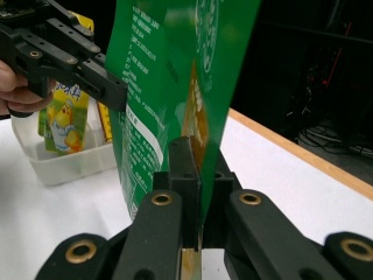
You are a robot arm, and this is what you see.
How distant is the shallow white tray at column 68, row 163 from the point at column 46, row 15? No need to be exact. Reply in plain English. Answer: roughly 189 mm
How far does the camera sit from the shallow white tray at column 68, row 163? No need to be exact. Reply in plain English. Answer: It's about 320 mm away.
Depth order question: does the point at column 273, row 38 come after the point at column 345, row 218 going away from the camera? Reply YES or NO. Answer: YES
